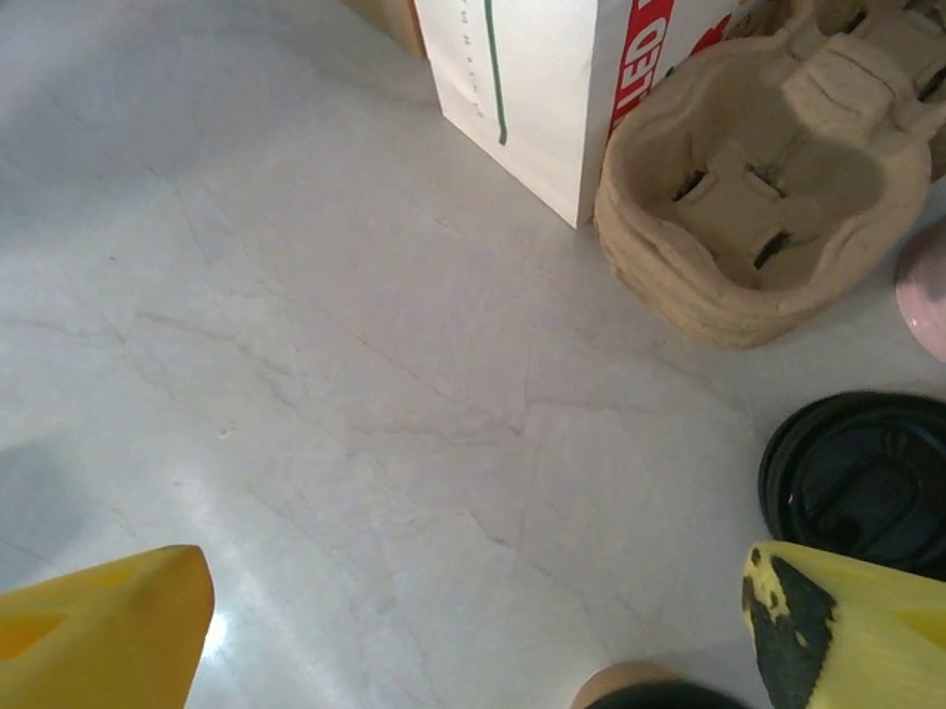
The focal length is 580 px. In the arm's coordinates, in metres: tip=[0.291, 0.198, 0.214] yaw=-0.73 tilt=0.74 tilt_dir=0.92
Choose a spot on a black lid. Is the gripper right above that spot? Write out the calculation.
Black lid: at (852, 473)
Going straight down, the gripper lands at: (505, 541)
Gap right in the image ≈ 0.149 m
Gap up in the image ≈ 0.026 m
Image right, in the arm's axes = (cos(yaw), sin(yaw)) = (cos(-0.73), sin(-0.73)) = (0.745, -0.667)
Image up, in the arm's axes = (-sin(yaw), cos(yaw)) = (0.667, 0.745)
Move = gap right * image right + gap up * image up = 0.149 * (0.745, -0.667) + 0.026 * (0.667, 0.745) = (0.128, -0.080) m
New position = tip + move = (0.291, 0.198) + (0.128, -0.080) = (0.419, 0.118) m
Distance to move = sqrt(0.128^2 + (-0.080)^2) = 0.151 m
Lined up (within 0.02 m)? 0.151 >= 0.02, so no
